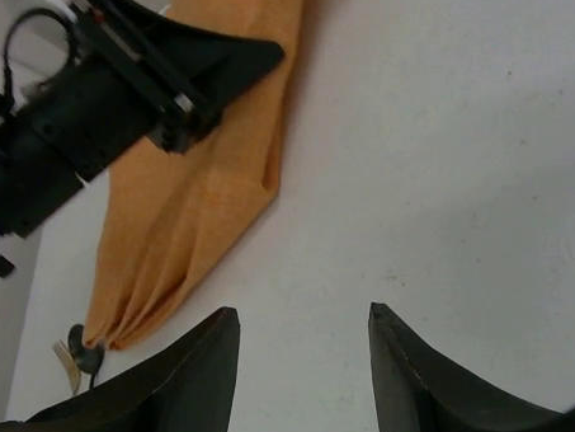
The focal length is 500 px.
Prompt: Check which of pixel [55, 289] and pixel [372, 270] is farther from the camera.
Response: Pixel [55, 289].

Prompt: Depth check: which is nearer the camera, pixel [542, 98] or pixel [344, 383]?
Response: Pixel [542, 98].

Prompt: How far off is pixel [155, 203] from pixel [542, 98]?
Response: About 334 millimetres.

